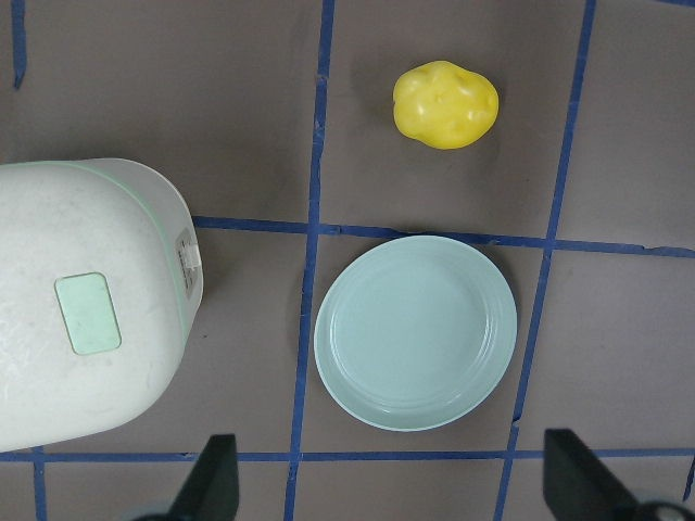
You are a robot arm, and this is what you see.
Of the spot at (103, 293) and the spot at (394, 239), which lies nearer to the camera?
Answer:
spot at (103, 293)
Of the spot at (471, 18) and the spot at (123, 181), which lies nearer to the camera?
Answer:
spot at (123, 181)
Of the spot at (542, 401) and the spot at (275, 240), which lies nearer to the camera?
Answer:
spot at (275, 240)
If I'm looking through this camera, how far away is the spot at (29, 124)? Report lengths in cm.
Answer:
41.4
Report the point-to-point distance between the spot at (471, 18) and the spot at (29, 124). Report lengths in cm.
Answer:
38.8
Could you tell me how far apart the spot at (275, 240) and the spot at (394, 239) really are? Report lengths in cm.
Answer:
11.4
